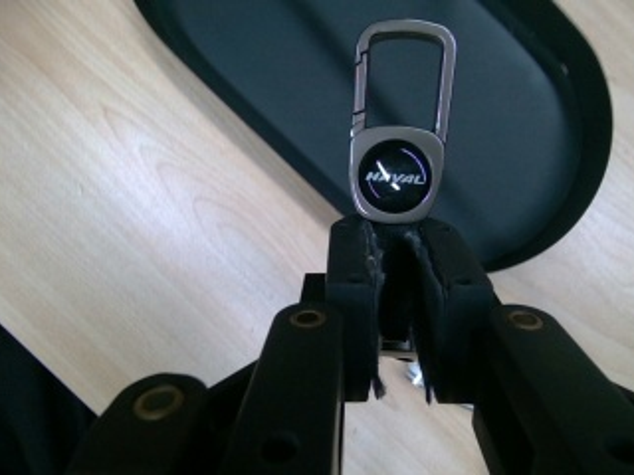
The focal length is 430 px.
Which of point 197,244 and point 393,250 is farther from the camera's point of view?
point 197,244

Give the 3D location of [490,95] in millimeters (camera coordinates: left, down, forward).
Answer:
(-101, -82, 242)

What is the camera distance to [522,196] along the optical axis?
0.244m

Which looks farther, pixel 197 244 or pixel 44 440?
pixel 44 440

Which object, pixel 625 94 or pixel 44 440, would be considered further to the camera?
pixel 44 440

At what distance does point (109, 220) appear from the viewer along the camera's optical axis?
268mm

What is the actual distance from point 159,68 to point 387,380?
0.754 ft

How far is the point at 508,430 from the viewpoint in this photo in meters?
0.061

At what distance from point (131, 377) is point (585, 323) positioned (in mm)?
277

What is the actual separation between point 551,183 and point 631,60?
8.6 centimetres

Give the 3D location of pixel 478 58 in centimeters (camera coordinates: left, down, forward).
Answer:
(-9.3, -10.4, 24.1)

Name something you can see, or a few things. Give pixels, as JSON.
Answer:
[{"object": "keychain", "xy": [397, 147]}]

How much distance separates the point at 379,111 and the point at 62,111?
0.615 ft

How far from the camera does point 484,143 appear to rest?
0.244 metres

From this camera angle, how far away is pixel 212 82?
0.256 m

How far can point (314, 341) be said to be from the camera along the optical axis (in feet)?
0.221

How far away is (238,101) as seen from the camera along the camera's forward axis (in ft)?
0.839

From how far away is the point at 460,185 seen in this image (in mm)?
247
